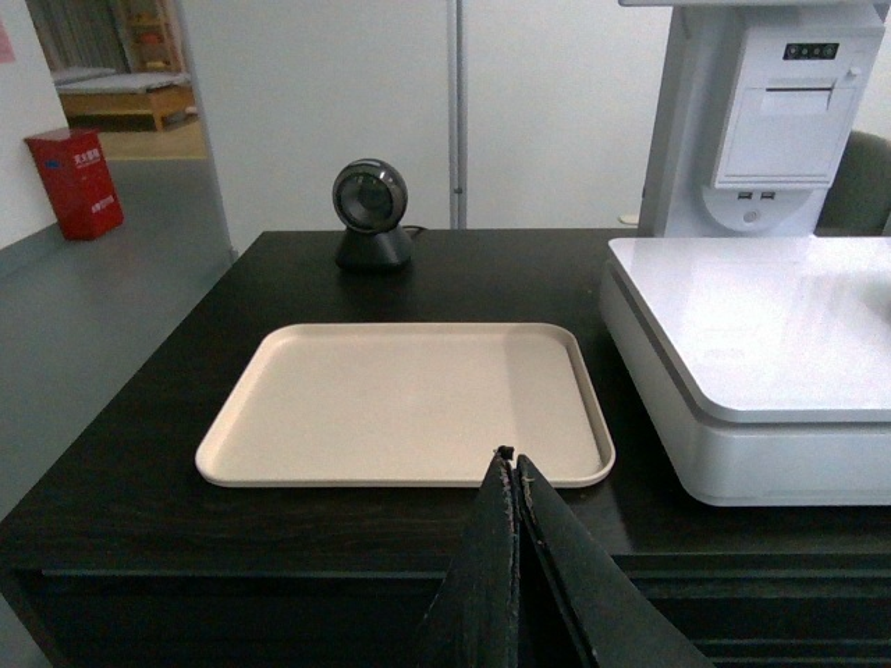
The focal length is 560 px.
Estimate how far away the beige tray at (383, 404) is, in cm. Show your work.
Physical size ≈ 30.3 cm
Endpoints: (224, 404), (597, 404)
Apparent size = 597 - 224 = 373 px
Depth = focal length · physical size / apparent size = 560 · 30.3 / 373 = 45.5 cm
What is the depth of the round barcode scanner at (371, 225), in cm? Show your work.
Physical size ≈ 13.5 cm
Endpoints: (369, 159), (374, 270)
Apparent size = √((374 - 369)² + (270 - 159)²) = 111 px
Depth = focal length · physical size / apparent size = 560 · 13.5 / 111 = 68.1 cm
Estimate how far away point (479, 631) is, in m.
0.06
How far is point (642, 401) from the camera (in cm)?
43.8
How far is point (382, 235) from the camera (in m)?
0.71
